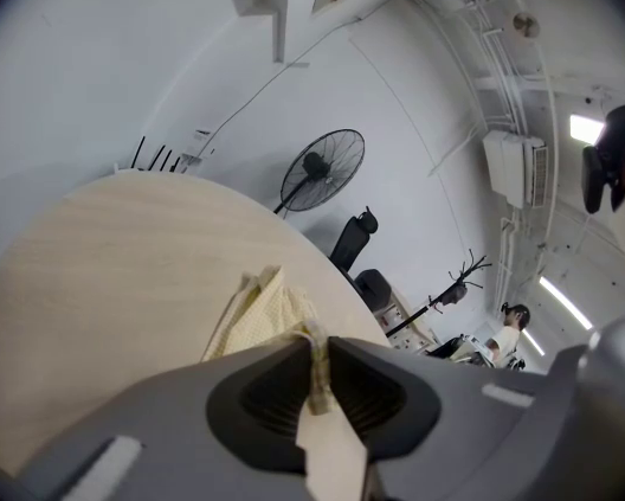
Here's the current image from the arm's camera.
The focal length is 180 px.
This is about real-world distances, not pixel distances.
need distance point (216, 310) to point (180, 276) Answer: ~68 millimeters
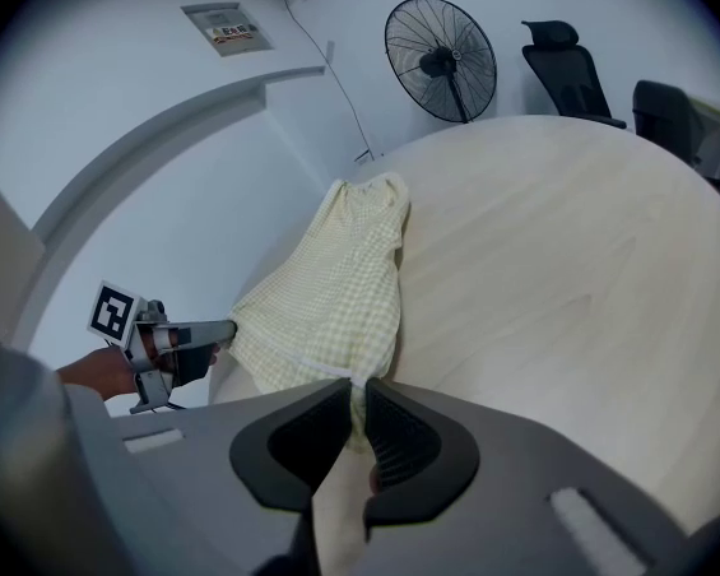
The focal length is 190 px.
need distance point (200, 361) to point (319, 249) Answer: ~252 millimeters
